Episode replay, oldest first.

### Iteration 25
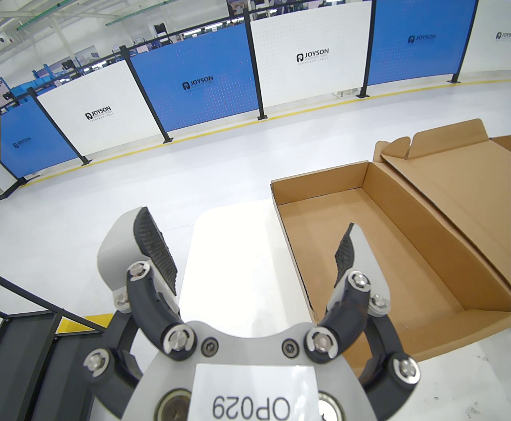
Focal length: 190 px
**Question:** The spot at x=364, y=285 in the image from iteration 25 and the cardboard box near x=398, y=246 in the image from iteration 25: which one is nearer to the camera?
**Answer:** spot at x=364, y=285 in the image from iteration 25


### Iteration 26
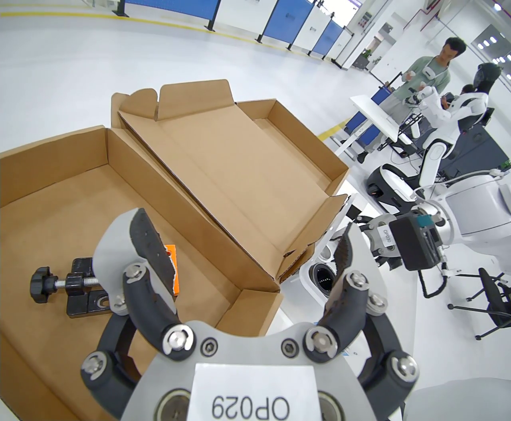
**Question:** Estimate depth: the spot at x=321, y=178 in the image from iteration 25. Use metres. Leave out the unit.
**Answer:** 0.39

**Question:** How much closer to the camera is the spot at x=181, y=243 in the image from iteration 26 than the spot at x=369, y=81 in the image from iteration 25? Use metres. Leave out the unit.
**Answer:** 2.36


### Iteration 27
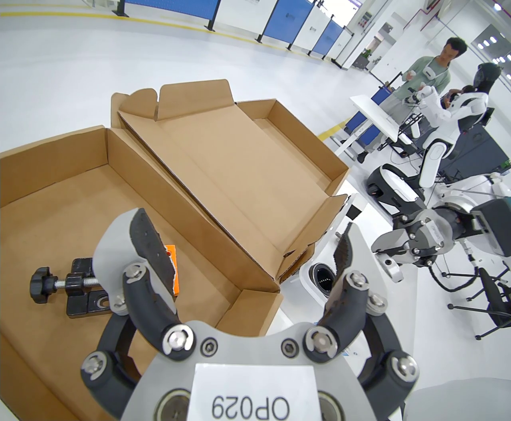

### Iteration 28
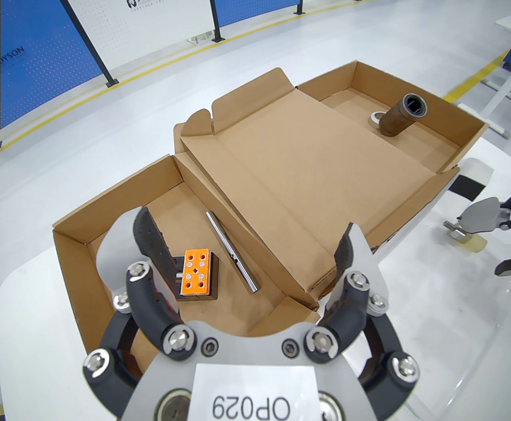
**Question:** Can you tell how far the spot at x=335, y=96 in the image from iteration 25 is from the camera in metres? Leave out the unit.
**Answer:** 2.92

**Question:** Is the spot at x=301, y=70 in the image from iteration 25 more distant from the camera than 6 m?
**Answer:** no

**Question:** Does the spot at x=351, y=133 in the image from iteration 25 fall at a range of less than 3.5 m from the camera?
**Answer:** yes

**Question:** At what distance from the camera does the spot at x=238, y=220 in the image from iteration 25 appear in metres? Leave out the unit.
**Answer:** 0.43

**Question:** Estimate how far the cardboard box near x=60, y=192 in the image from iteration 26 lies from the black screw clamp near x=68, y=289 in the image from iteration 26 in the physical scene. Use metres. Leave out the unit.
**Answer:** 0.14

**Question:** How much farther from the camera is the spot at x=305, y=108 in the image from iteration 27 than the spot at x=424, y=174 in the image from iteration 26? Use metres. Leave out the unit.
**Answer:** 1.03

